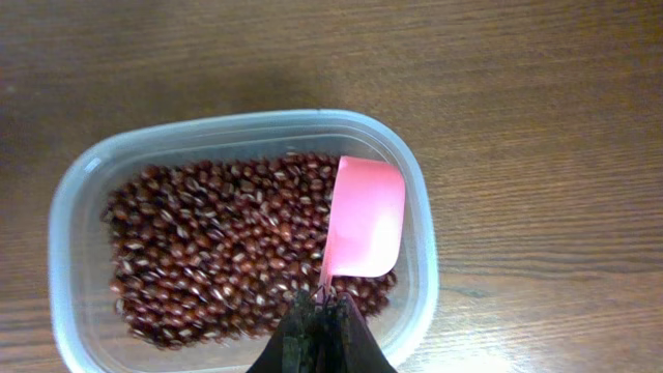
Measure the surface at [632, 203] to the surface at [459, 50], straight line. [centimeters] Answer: It's about 15.4 centimeters.
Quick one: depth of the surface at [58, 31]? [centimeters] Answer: It's about 22.7 centimeters away.
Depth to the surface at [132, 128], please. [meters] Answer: It's about 0.220 meters away.
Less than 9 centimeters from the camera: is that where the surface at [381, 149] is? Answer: No
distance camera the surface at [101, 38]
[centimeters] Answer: The depth is 22.7 centimeters.
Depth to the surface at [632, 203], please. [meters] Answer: The surface at [632, 203] sits about 0.221 meters away.
